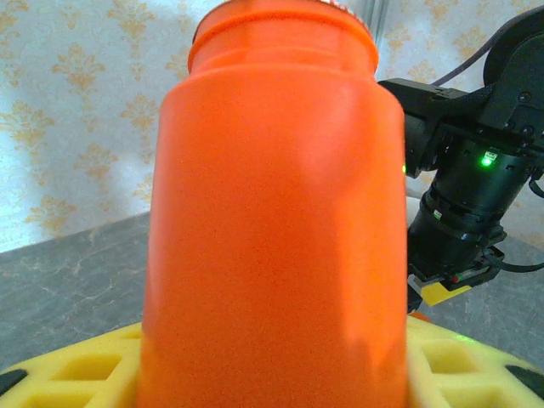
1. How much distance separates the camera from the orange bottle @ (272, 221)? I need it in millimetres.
Looks like 51 mm.
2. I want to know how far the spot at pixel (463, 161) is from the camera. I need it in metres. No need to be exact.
Depth: 0.24 m.
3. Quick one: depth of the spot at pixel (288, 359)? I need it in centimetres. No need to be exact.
5 cm.
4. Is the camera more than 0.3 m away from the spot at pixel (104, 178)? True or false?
true
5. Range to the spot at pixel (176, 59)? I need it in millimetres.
Roughly 484 mm.
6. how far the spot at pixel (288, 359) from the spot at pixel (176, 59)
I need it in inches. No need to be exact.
20 in or so.
